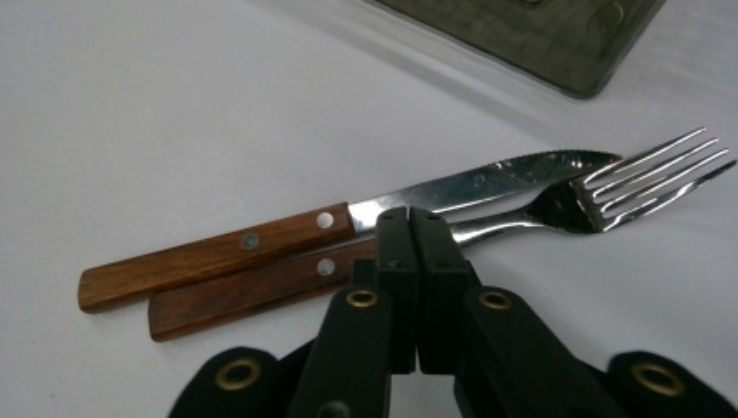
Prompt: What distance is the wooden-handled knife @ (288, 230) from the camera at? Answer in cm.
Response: 14 centimeters

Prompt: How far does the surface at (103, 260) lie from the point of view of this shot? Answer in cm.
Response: 14 centimeters

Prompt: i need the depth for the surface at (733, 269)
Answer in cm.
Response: 12 centimeters

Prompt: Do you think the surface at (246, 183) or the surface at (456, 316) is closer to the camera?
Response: The surface at (456, 316)

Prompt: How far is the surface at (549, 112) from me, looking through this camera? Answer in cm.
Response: 16 centimeters

